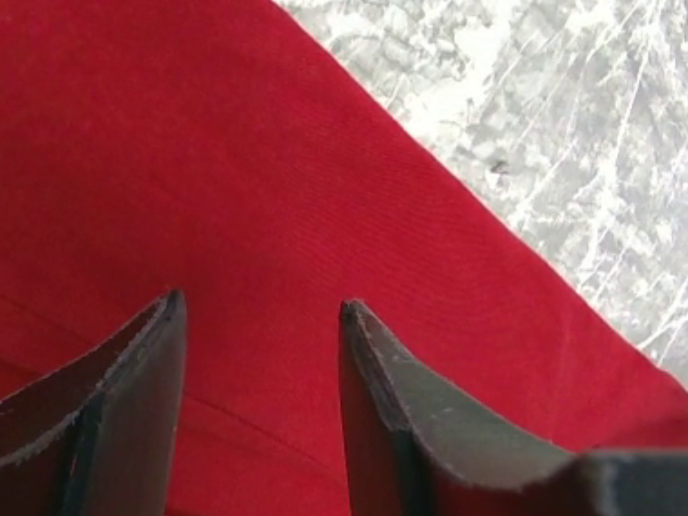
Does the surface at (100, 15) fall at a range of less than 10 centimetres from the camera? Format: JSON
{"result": false}

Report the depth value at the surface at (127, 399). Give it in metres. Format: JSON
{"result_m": 0.096}

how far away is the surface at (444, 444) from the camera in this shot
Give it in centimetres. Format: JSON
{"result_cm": 7.8}

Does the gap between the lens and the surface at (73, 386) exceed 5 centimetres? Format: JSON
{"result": true}

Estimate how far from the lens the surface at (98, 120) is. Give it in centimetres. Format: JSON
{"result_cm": 18.0}

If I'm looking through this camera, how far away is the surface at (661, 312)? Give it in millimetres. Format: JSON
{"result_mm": 427}

